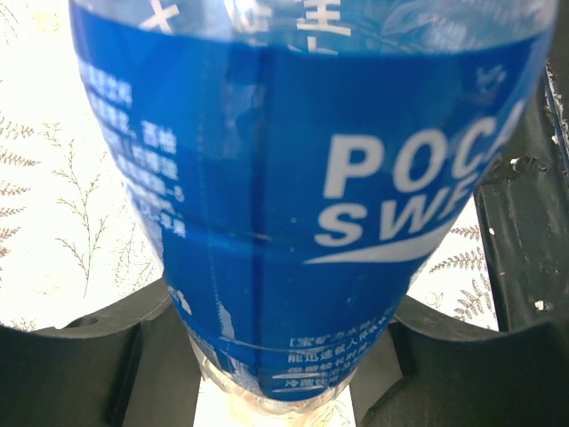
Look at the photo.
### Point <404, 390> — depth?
Around 0.073 metres.

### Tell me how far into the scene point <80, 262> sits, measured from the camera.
Around 0.210 metres.

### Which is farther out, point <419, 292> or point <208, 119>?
Point <419, 292>.

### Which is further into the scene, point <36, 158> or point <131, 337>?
Point <36, 158>.

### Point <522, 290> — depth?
Around 0.214 metres.

